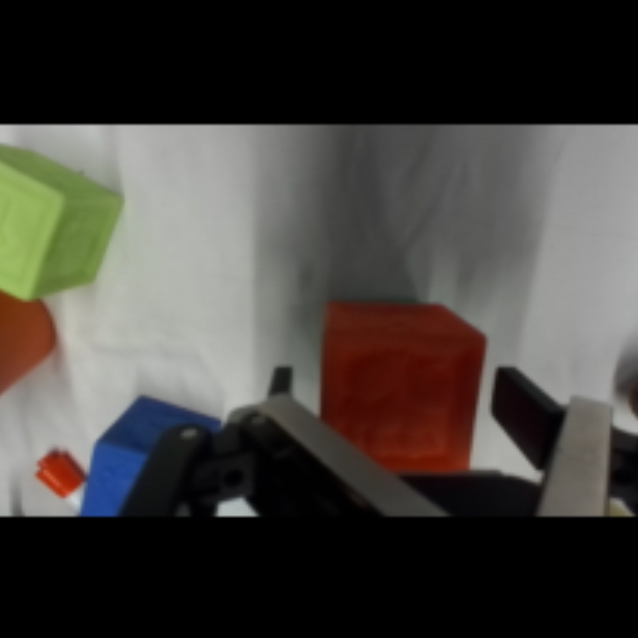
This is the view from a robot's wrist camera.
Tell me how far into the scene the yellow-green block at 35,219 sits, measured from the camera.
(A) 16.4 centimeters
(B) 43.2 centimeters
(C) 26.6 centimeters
(A) 16.4 centimeters
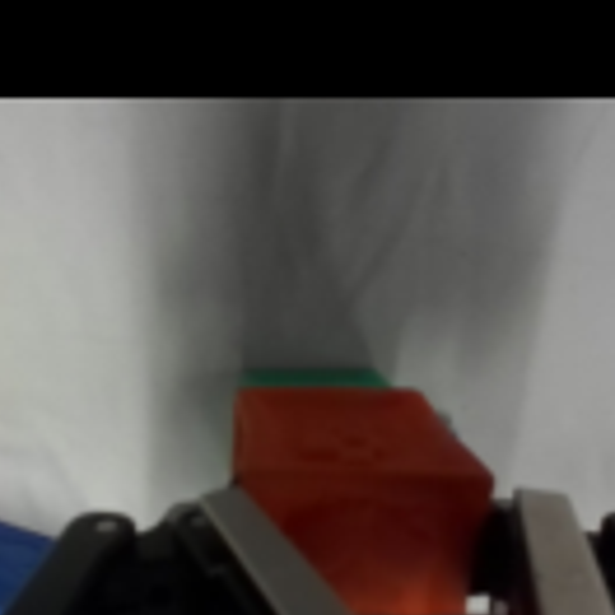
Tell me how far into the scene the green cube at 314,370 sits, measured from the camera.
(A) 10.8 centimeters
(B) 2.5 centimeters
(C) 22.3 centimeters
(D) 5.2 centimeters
(C) 22.3 centimeters
